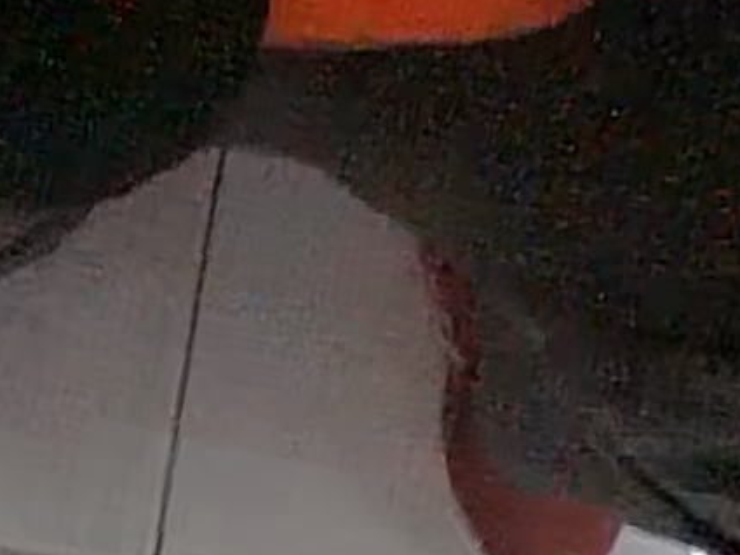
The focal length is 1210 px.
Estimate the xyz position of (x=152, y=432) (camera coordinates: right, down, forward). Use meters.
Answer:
(-0.123, 0.087, 0.673)

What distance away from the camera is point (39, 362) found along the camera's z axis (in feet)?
2.211

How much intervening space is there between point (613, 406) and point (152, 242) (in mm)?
366

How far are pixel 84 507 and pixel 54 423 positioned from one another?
0.050 metres

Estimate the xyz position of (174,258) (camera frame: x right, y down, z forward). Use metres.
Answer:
(-0.113, -0.011, 0.701)

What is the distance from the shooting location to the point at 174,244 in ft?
2.303

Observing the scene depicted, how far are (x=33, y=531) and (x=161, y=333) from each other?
13.2 centimetres

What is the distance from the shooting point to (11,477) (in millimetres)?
656

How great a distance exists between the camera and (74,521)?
0.654 m

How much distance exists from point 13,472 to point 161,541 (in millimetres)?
92

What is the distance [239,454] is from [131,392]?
71 mm

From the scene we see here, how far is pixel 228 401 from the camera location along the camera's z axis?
0.686 m

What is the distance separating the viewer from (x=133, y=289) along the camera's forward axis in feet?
2.271

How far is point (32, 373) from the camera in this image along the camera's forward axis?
0.671 metres

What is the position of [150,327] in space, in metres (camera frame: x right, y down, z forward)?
(-0.126, 0.029, 0.690)

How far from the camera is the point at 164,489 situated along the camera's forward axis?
0.663 meters

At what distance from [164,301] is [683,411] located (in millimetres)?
376

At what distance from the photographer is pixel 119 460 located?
66.6 centimetres

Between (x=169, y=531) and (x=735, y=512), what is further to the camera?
(x=169, y=531)
